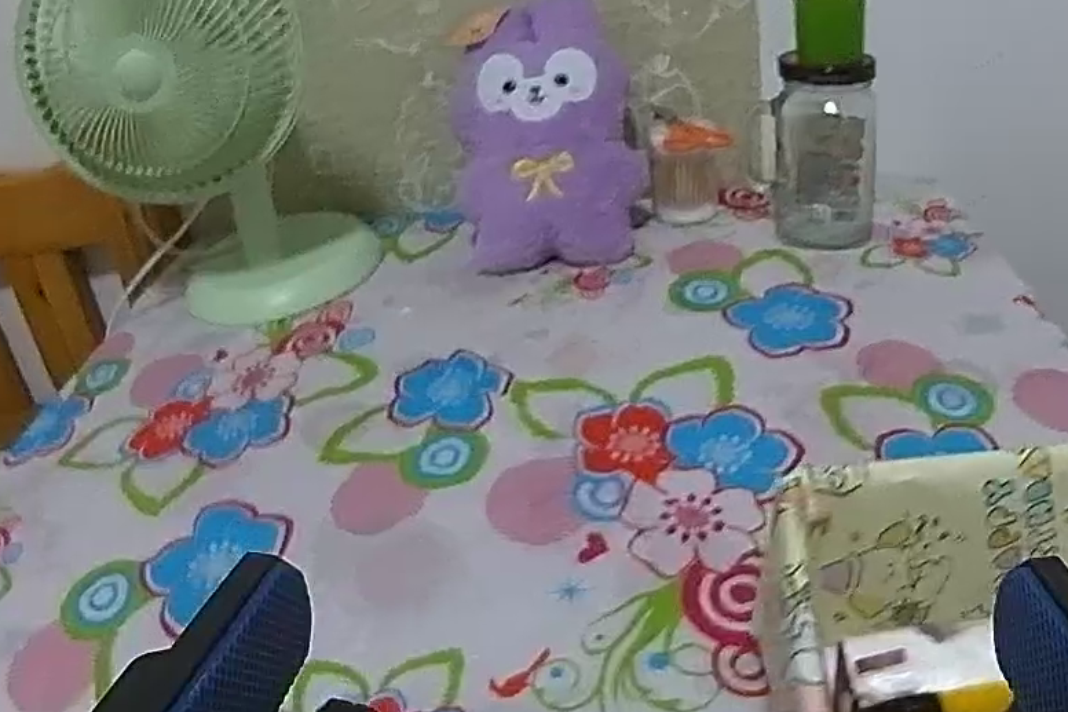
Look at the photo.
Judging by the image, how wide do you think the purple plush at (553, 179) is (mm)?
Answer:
about 126 mm
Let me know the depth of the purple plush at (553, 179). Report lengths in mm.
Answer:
about 610 mm
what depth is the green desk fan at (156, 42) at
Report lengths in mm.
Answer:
about 445 mm
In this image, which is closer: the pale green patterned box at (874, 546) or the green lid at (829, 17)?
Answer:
the pale green patterned box
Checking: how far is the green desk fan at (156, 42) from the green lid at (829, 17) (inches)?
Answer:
about 17.8 in
